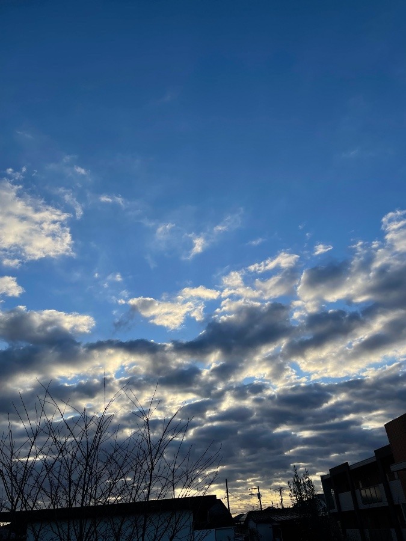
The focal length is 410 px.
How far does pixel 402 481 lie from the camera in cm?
2909

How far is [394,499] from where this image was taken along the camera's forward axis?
3206 cm

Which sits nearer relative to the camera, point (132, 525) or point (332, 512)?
point (132, 525)

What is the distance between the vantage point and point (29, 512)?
5246 mm

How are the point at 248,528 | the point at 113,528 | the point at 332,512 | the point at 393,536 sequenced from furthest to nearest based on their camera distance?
the point at 248,528
the point at 332,512
the point at 393,536
the point at 113,528

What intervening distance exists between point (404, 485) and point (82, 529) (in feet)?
101

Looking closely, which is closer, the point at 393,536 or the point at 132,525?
the point at 132,525

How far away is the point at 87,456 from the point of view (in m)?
5.49

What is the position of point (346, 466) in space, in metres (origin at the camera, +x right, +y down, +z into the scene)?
(14.50, 19.74, 41.72)

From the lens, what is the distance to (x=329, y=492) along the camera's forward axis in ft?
157

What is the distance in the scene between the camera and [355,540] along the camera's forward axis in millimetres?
40344

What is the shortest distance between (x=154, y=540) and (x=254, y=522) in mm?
71786

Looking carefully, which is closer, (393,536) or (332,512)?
(393,536)

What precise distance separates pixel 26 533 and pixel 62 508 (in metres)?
0.58

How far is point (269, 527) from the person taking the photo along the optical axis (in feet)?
218

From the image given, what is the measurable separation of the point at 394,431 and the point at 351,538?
67.1ft

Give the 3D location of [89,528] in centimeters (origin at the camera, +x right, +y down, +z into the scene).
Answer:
(-136, 309, 495)

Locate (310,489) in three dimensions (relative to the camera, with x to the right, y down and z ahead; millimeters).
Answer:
(12719, 25829, 48875)

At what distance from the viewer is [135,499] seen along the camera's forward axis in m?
5.83

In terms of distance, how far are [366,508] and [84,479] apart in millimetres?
41893

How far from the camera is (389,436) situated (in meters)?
29.0

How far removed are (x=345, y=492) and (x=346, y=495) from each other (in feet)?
3.68

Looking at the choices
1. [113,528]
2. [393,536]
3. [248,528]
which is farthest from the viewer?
[248,528]
